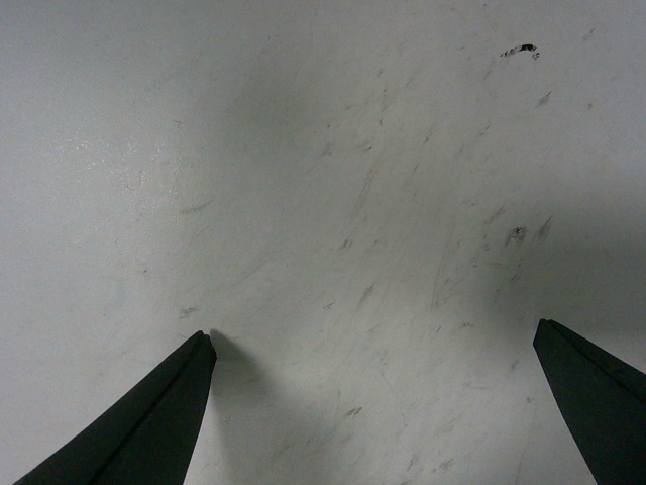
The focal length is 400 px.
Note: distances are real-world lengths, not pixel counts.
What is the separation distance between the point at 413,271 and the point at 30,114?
9.7cm

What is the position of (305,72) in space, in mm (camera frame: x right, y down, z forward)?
(-4, -41, 93)

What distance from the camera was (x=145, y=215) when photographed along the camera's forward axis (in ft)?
0.311

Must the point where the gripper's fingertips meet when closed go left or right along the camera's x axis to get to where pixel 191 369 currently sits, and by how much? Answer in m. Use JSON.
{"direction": "left", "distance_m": 0.036}

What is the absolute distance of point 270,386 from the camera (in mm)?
101

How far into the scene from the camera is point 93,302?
97 millimetres

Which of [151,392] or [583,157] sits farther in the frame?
[583,157]

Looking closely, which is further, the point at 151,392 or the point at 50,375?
the point at 50,375

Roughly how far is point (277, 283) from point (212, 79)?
0.050 metres

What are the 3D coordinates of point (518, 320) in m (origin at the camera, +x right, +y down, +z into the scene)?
(0.051, 0.019, 0.104)

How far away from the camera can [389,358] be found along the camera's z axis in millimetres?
103

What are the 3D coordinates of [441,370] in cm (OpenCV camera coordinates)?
(3.1, 3.2, 10.5)

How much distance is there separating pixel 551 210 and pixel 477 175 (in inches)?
0.85

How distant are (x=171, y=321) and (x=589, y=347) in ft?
0.312

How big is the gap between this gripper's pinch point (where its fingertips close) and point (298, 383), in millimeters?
19

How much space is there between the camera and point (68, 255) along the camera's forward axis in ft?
0.313

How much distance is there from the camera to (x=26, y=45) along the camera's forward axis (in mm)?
89

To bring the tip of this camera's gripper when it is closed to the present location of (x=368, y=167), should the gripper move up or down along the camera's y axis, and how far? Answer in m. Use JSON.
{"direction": "up", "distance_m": 0.042}

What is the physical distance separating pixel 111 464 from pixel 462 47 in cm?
11.1

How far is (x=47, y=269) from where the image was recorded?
0.314 ft

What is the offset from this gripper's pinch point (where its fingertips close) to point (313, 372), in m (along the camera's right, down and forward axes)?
(-0.010, 0.009, 0.001)

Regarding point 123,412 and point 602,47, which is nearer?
point 123,412

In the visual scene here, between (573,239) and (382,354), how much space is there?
0.188 feet

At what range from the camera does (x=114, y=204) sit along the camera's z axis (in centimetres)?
9.4

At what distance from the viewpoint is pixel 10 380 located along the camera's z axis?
9.9 centimetres
